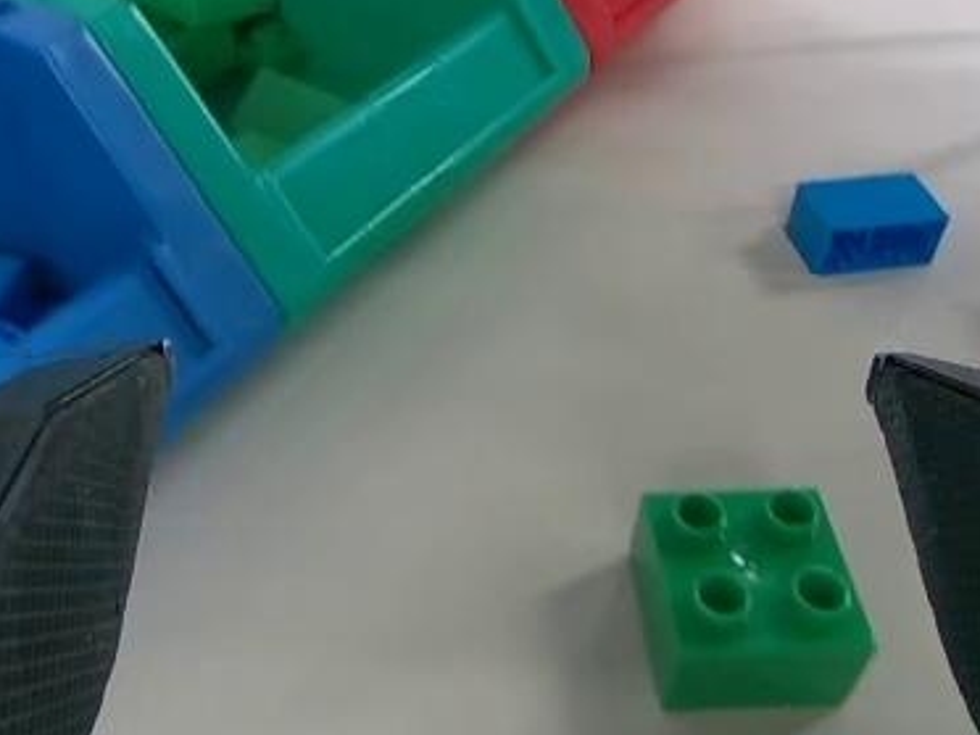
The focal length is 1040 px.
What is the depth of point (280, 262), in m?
0.201
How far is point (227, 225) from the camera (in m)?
0.193
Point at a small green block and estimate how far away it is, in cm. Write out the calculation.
Position in the image: (754, 620)
Edge pixels: (748, 490), (755, 706)
Span in pixels = √((755 − 748)² + (706 − 490)²) = 216 px
Physical span ≈ 3.6 cm
Distance from the camera = focal length × physical span ÷ span in pixels = 1040 × 3.6 ÷ 216 = 17.3 cm
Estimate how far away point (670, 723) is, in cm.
17.1
